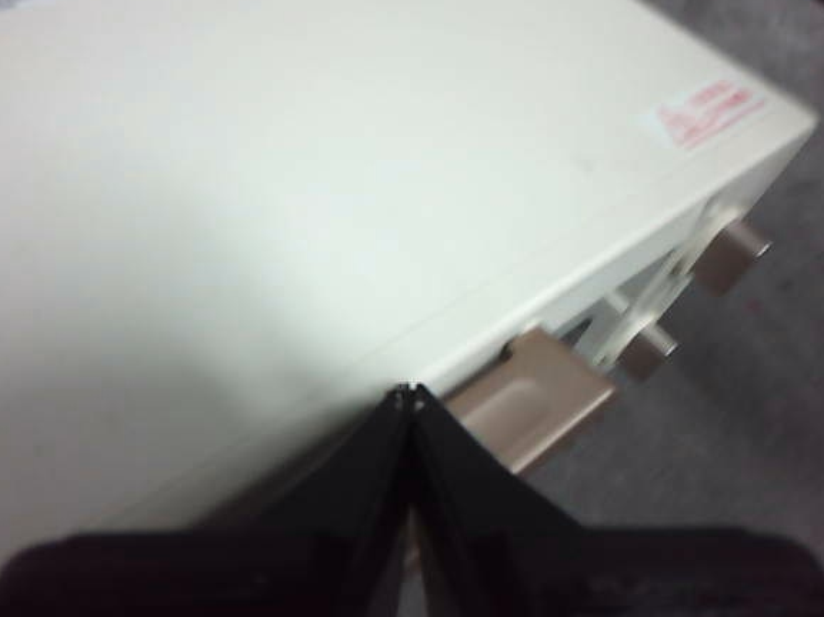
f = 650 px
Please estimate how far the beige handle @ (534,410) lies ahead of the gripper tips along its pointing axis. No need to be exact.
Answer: Estimated 0.03 meters.
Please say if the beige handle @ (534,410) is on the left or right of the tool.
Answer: Right, no doubt.
